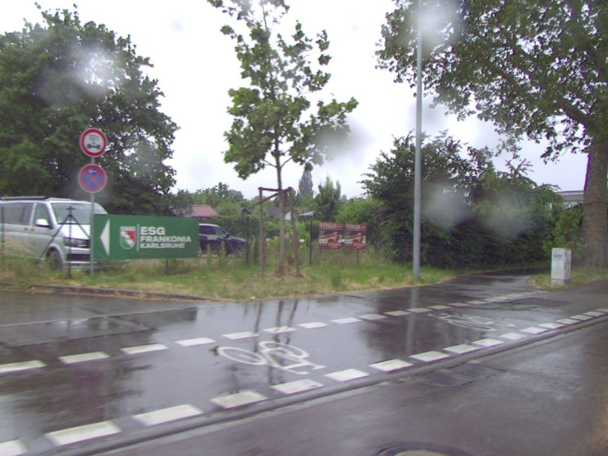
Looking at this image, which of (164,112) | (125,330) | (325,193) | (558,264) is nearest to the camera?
(125,330)

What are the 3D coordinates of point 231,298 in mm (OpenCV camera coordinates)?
(-1320, 1229, 10205)

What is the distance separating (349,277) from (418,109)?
4.62 m

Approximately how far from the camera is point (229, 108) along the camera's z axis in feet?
43.2

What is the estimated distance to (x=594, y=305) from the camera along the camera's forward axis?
12088mm

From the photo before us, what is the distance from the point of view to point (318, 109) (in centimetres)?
1245

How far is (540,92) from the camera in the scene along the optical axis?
58.1 ft

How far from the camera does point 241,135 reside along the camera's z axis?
487 inches

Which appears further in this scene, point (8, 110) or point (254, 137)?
point (8, 110)

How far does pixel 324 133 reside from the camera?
495 inches

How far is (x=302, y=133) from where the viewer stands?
13.2 m

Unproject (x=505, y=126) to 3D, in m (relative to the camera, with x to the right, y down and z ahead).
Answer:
(7.69, -3.77, 22.66)

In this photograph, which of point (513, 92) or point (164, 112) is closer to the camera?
point (513, 92)

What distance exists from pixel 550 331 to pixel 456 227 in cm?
1342

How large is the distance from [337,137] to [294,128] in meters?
0.97

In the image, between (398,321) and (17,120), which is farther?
(17,120)

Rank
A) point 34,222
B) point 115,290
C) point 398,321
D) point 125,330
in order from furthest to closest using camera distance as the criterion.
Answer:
1. point 125,330
2. point 34,222
3. point 115,290
4. point 398,321

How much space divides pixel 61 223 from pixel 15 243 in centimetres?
147

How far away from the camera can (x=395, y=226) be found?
20968 millimetres

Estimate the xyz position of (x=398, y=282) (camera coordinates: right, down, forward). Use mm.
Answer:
(2217, 1256, 13843)

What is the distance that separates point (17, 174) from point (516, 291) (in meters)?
28.5

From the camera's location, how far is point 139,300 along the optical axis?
1017 cm

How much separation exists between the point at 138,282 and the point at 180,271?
2744mm
